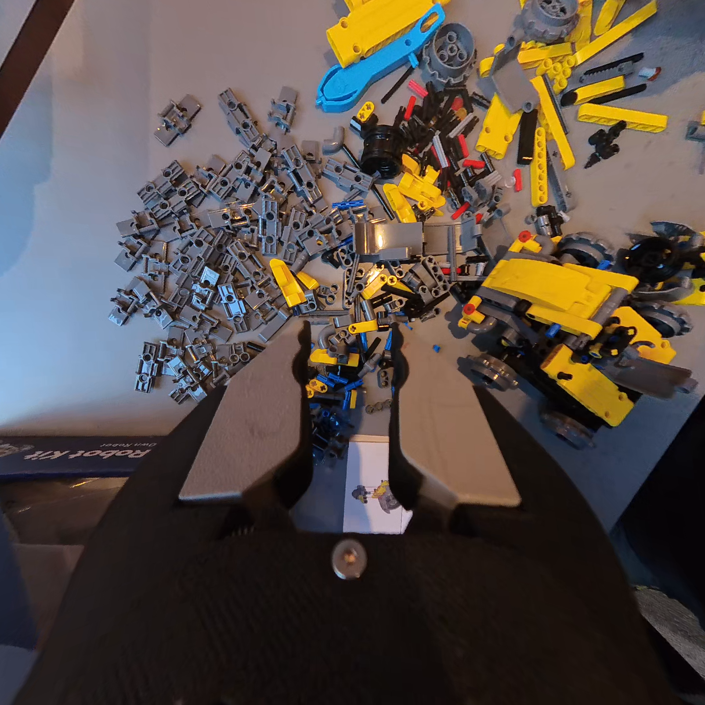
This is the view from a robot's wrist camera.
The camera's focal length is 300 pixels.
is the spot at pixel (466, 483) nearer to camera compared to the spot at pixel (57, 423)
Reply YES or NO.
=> YES
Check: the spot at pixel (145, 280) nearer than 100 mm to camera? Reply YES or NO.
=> NO
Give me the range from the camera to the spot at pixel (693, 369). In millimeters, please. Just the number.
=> 262
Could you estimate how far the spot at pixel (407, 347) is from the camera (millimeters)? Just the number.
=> 113
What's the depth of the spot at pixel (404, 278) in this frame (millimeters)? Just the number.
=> 231
